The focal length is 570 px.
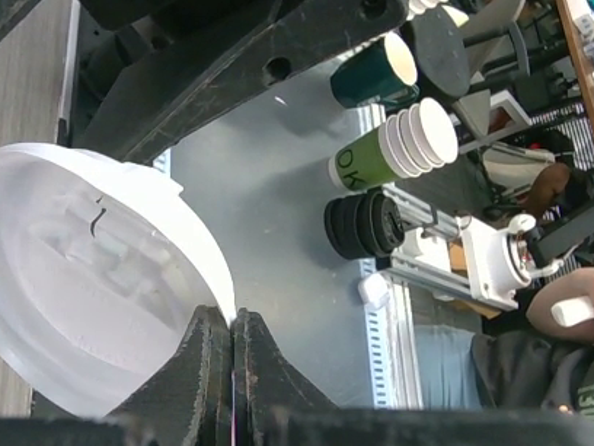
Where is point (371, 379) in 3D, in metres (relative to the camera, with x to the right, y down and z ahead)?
(0.099, 0.209, 0.768)

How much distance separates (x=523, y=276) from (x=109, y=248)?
1.016 m

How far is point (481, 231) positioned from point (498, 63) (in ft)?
5.686

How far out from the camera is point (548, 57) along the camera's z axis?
10.567ft

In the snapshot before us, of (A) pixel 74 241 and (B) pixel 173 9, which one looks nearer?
(A) pixel 74 241

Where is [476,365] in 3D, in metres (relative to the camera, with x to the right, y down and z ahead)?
(0.327, 0.260, 1.070)

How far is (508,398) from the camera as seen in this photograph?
102.6cm

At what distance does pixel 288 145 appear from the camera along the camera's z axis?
0.788 m

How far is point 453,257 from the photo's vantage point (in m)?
1.081

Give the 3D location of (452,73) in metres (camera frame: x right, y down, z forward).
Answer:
(0.437, -0.424, 1.690)

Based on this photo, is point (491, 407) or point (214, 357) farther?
point (491, 407)

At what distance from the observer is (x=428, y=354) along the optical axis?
945 millimetres

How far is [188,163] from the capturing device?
0.630 m

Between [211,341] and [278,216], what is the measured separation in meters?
0.610

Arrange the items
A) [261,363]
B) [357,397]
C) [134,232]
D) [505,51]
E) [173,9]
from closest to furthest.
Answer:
[261,363], [134,232], [173,9], [357,397], [505,51]

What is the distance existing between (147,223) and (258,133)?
0.623 meters

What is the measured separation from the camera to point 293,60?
0.575 ft

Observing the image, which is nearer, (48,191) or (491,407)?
(48,191)

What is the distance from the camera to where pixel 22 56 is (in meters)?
0.511

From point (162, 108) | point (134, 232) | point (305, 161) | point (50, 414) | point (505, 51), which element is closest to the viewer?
point (134, 232)

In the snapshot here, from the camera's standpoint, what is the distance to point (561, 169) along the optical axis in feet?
10.259

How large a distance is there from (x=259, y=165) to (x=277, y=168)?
34mm
